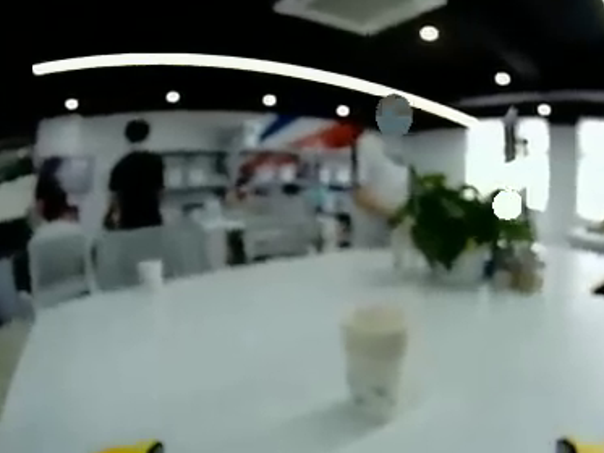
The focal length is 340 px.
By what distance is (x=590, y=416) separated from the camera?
254mm

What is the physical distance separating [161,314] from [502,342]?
707 millimetres

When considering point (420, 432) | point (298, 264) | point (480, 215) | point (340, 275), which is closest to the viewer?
point (420, 432)

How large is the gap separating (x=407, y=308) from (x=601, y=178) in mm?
5384

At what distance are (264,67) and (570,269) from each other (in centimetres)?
366.4

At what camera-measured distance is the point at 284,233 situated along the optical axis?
2.774 m

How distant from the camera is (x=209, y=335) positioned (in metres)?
0.593

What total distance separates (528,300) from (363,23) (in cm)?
262.6

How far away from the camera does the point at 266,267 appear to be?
1192 mm

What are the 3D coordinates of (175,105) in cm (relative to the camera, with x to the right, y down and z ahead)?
(-195.6, -191.0, 485.5)

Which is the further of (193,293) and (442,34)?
(442,34)

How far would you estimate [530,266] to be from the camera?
0.769m

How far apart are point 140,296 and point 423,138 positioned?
271.97 inches

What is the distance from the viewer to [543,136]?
4655 mm

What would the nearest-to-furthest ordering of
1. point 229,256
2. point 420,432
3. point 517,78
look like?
point 420,432, point 229,256, point 517,78

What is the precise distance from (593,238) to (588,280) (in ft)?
7.780

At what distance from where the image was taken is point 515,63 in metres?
3.488

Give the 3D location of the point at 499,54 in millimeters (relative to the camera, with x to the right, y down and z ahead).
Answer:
(2248, -2268, 3364)

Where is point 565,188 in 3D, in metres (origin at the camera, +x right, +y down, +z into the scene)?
(4.125, -0.846, 4.352)

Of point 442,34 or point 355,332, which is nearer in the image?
point 355,332

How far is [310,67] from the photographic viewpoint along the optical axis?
4.470 meters

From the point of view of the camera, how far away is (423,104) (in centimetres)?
527.0

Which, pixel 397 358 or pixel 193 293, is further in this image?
pixel 193 293
